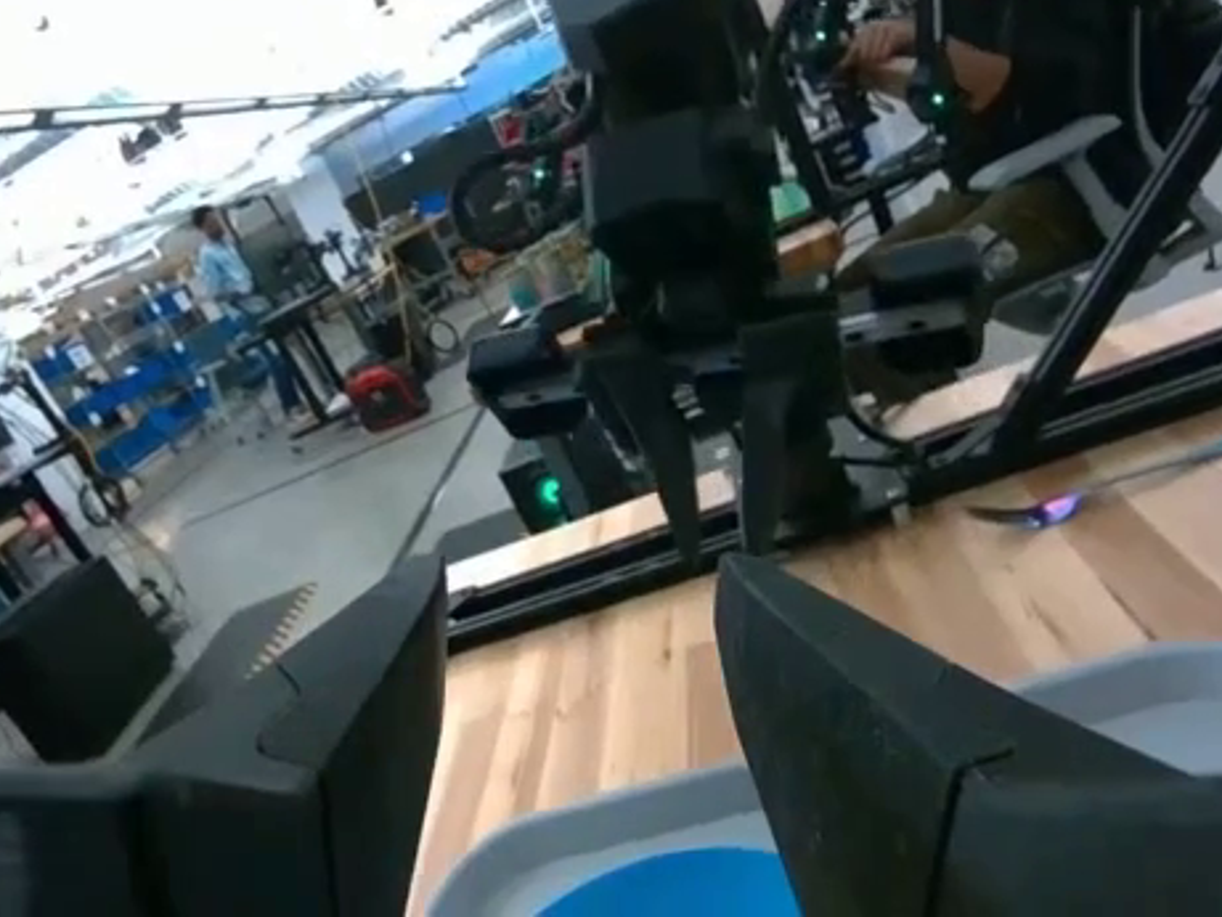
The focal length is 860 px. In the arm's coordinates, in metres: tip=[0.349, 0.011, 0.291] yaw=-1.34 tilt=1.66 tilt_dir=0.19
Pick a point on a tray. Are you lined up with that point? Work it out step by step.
Tray: at (1218, 706)
Going straight down, the gripper lands: below the picture
Error right in the picture ~ 0.207 m
Error up in the picture ~ 0.249 m
Picture right, in the arm's axes = (cos(yaw), sin(yaw)) = (cos(-1.34), sin(-1.34)) = (0.229, -0.973)
Picture up, in the arm's axes = (-sin(yaw), cos(yaw)) = (0.973, 0.229)
Move = error right * picture right + error up * picture up = 0.207 * (0.229, -0.973) + 0.249 * (0.973, 0.229) = (0.290, -0.144) m
New position = tip + move = (0.349, 0.011) + (0.290, -0.144) = (0.639, -0.133) m
Distance to move = sqrt(0.290**2 + (-0.144)**2) = 0.324 m
Lined up (within 0.02 m)? 0.324 >= 0.02, so no
